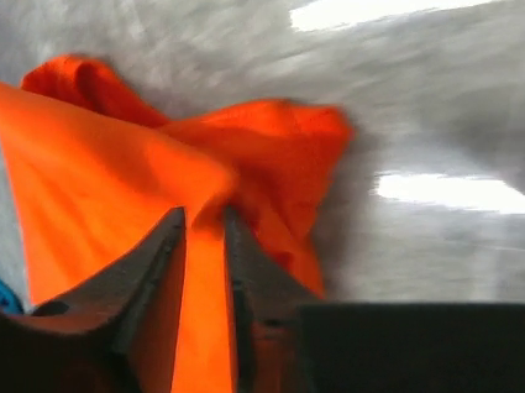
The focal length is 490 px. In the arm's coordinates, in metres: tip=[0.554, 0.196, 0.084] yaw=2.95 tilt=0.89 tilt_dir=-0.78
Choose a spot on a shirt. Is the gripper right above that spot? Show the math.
Shirt: at (100, 173)
Spot straight below the gripper: (304, 168)
Gap right in the picture: about -0.074 m
Gap up in the picture: about -0.013 m
Picture right, in the arm's axes = (cos(yaw), sin(yaw)) = (cos(2.95), sin(2.95)) = (-0.982, 0.190)
Picture up, in the arm's axes = (-sin(yaw), cos(yaw)) = (-0.190, -0.982)
Move = gap right * picture right + gap up * picture up = -0.074 * (-0.982, 0.190) + (-0.013) * (-0.190, -0.982) = (0.075, -0.001) m
New position = tip + move = (0.554, 0.196) + (0.075, -0.001) = (0.629, 0.195) m
Distance to move = sqrt(0.075^2 + (-0.001)^2) = 0.075 m
Lined up (within 0.02 m)? 0.075 >= 0.02, so no
